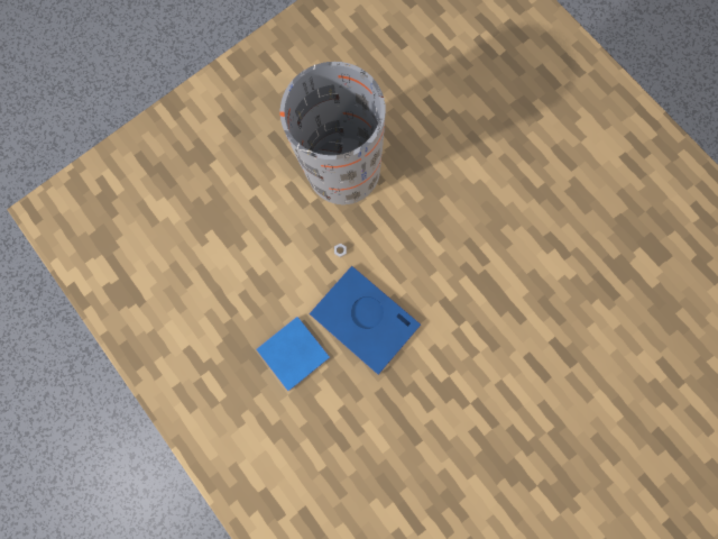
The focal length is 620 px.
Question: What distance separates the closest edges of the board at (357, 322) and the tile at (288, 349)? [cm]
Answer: ~1.1 cm.

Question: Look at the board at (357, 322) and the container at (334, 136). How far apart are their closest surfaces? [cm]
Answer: ~7.0 cm.

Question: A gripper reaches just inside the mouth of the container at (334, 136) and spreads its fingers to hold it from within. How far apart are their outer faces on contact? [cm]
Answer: ~8.6 cm.

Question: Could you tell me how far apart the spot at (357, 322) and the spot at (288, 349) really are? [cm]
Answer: ~7.7 cm.

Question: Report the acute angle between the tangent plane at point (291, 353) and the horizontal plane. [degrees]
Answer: ~0°.

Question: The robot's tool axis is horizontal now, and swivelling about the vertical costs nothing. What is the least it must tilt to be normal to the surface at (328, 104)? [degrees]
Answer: ~2°.

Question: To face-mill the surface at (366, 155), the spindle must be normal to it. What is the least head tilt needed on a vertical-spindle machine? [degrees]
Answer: ~89°.

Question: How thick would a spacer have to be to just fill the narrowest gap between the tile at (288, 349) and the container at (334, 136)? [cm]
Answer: ~13.1 cm.

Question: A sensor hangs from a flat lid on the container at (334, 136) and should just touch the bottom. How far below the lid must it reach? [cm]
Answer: ~14.6 cm.

